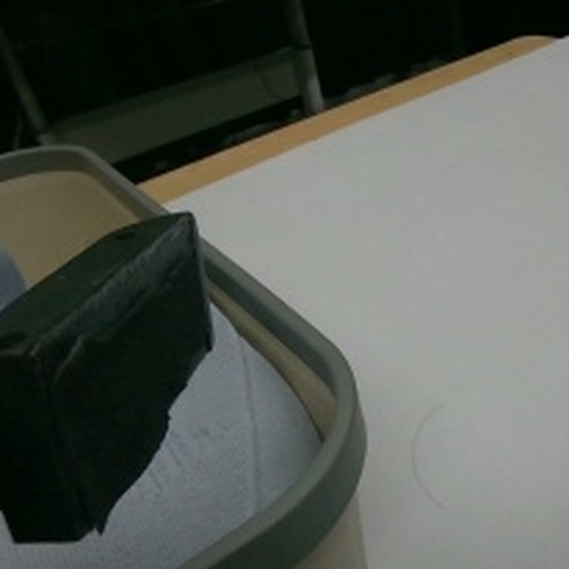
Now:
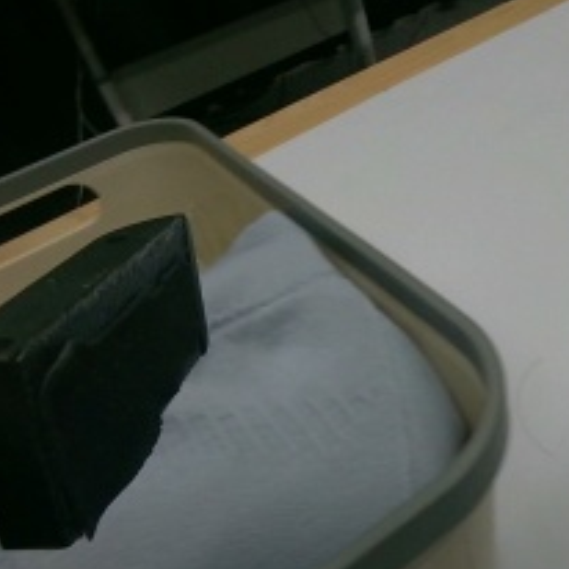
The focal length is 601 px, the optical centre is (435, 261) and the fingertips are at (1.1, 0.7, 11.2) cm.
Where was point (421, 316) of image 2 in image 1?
[285, 343]
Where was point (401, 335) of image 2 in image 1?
[264, 364]
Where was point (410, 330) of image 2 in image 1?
[273, 358]
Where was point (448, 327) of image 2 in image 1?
[308, 352]
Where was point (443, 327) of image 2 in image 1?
[304, 353]
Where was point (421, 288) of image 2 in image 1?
[287, 313]
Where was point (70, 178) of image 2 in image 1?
out of view
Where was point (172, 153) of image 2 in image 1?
[63, 182]
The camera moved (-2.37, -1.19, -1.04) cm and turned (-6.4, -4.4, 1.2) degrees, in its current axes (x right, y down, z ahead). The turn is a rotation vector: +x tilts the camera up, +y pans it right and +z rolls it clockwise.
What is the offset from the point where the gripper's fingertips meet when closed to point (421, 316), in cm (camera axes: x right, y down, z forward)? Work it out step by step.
Match in image 1: (285, 343)
Lens distortion: small
Corrected for the turn = (285, 343) rotated by (6.4, 4.4, -1.2) degrees = (335, 277)
Shift in x = 335 − 421 = -86 px
Pixels from centre = 335 − 435 = -100 px
Depth = (focal length × move right − pixels from centre × move ahead) / shift = (601 × (-2.37) − (-100) × (-1.04)) / (-86) = (-1424.37 − 104) / (-86) = -1528.37 / (-86) = 17.8 cm
Right of the camera = (x − centre x) × depth / focal length = (421 − 435) × 17.8 / 601 = -0.4 cm
Down from the camera = (y − centre y) × depth / focal length = (316 − 261) × 17.8 / 601 = 1.6 cm
Offset = (right, down, depth) − fingertips = (-0.4, 1.6, 17.8) − (1.1, 0.7, 11.2) = (-1.5, 0.9, 6.6) cm
Between the fingers? no
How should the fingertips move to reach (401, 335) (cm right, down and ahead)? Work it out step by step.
Match in image 1: (264, 364)
Lens distortion: small
Corrected for the turn = (264, 364) rotated by (6.4, 4.4, -1.2) degrees = (316, 298)
Shift in x = 316 − 401 = -85 px
Pixels from centre = 316 − 435 = -119 px
Depth = (focal length × move right − pixels from centre × move ahead) / shift = (601 × (-2.37) − (-119) × (-1.04)) / (-85) = (-1424.37 − 123.76) / (-85) = -1548.13 / (-85) = 18.2 cm
Right of the camera = (x − centre x) × depth / focal length = (401 − 435) × 18.2 / 601 = -1.0 cm
Down from the camera = (y − centre y) × depth / focal length = (335 − 261) × 18.2 / 601 = 2.2 cm
Offset = (right, down, depth) − fingertips = (-1.0, 2.2, 18.2) − (1.1, 0.7, 11.2) = (-2.1, 1.5, 7.0) cm
Between the fingers? no
